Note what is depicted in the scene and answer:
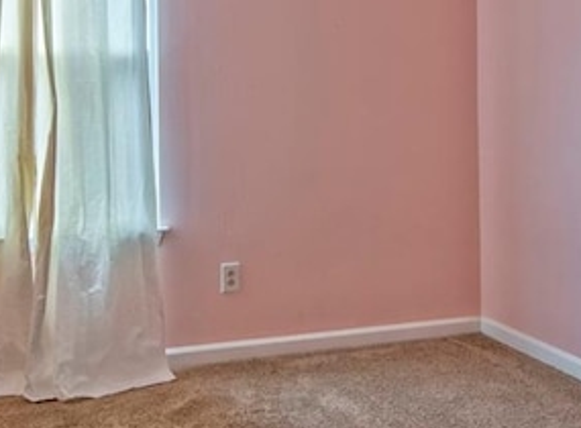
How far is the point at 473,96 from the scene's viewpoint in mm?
3161

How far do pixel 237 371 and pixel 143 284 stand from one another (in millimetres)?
548

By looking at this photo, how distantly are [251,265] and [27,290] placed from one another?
0.96 m

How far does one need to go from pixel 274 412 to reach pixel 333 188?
3.37ft

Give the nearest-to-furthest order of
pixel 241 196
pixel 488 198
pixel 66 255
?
pixel 66 255
pixel 241 196
pixel 488 198

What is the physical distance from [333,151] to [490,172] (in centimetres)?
78

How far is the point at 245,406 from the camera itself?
2345 millimetres

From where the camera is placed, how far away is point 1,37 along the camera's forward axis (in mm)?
2092

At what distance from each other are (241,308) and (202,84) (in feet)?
3.20

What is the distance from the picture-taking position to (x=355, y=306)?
3.03m

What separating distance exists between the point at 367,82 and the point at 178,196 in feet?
3.35

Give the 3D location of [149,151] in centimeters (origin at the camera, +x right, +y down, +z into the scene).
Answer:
(-55, -24, 238)

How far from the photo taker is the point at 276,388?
99.6 inches

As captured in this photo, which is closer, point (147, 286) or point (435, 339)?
point (147, 286)

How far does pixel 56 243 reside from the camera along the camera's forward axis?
225 cm

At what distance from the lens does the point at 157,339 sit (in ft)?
8.13

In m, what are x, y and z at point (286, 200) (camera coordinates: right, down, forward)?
(-0.03, -0.07, 2.81)

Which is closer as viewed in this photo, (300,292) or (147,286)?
(147,286)

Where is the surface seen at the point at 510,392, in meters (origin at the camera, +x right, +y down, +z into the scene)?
(0.78, 0.64, 2.64)

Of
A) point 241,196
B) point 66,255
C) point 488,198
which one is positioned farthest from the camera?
point 488,198

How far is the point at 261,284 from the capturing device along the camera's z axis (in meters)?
2.81

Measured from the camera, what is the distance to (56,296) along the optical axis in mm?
2254

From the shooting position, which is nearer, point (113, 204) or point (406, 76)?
point (113, 204)
